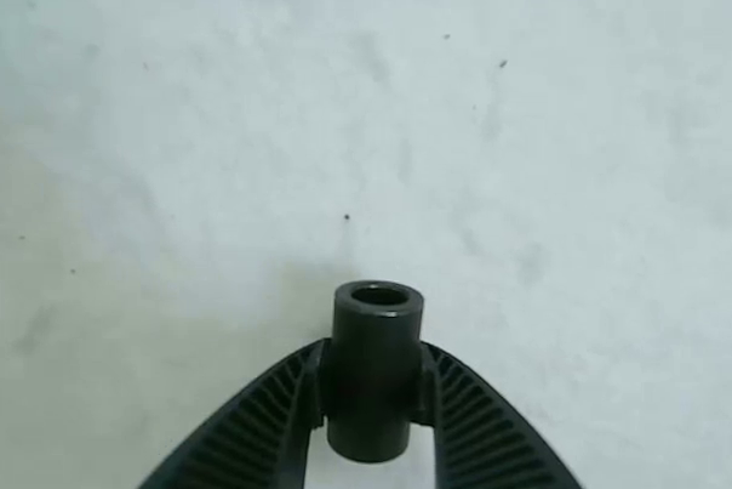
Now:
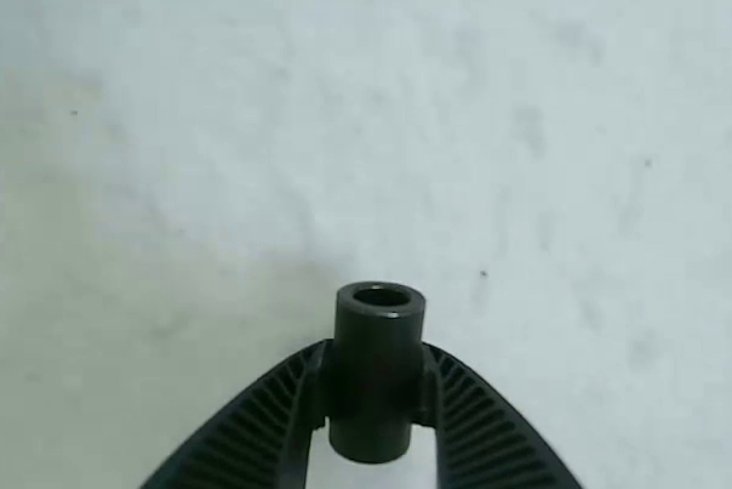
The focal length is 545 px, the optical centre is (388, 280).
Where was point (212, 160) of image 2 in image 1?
[36, 153]
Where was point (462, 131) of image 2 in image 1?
[297, 66]
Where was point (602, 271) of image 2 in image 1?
[483, 189]
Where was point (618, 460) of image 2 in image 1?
[540, 387]
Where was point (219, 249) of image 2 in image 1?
[67, 246]
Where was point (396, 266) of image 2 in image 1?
[259, 228]
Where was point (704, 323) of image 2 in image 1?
[607, 224]
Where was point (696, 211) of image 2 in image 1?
[574, 103]
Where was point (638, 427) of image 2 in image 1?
[554, 349]
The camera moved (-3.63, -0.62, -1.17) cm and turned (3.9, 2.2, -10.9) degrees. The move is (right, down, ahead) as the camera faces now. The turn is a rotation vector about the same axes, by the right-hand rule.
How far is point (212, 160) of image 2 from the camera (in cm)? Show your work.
Same point in image 1: (36, 153)
Lens distortion: small
With the camera's turn undone = (36, 153) rotated by (-3.9, -2.2, 10.9) degrees = (40, 122)
Disparity in x = 40 - 212 = -172 px
Pixels from centre = 40 - 388 = -348 px
Depth = (focal length * move right - pixels from centre * move ahead) / disparity = (545 * (-3.63) - (-348) * (-1.17)) / (-172) = (-1978.35 - 407.16) / (-172) = -2385.51 / (-172) = 13.9 cm
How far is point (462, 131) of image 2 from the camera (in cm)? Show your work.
Same point in image 1: (297, 66)
Lens distortion: small
With the camera's turn undone = (297, 66) rotated by (-3.9, -2.2, 10.9) degrees = (316, 92)
Disparity in x = 316 - 462 = -146 px
Pixels from centre = 316 - 388 = -72 px
Depth = (focal length * move right - pixels from centre * move ahead) / disparity = (545 * (-3.63) - (-72) * (-1.17)) / (-146) = (-1978.35 - 84.24) / (-146) = -2062.59 / (-146) = 14.1 cm
